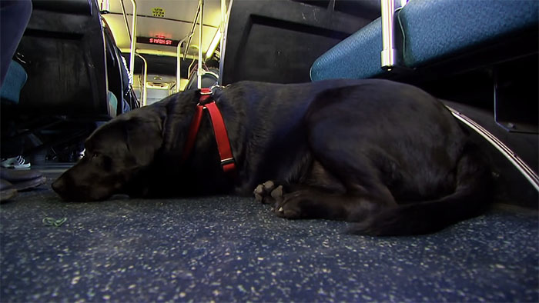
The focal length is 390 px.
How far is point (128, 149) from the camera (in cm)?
85.9
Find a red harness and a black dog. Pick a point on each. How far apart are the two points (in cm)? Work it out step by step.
Red harness: at (216, 130), depth: about 88.4 cm
Black dog: at (299, 154), depth: about 86.5 cm
Offset in the image plane: about 19.4 cm
Depth offset = 88.4 - 86.5 = 1.9 cm
Total distance = sqrt(offset in the image plane^2 + depth offset^2) = sqrt(19.4^2 + 1.9^2) = 19.5 cm
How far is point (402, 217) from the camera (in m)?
0.57
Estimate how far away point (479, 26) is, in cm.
69.6
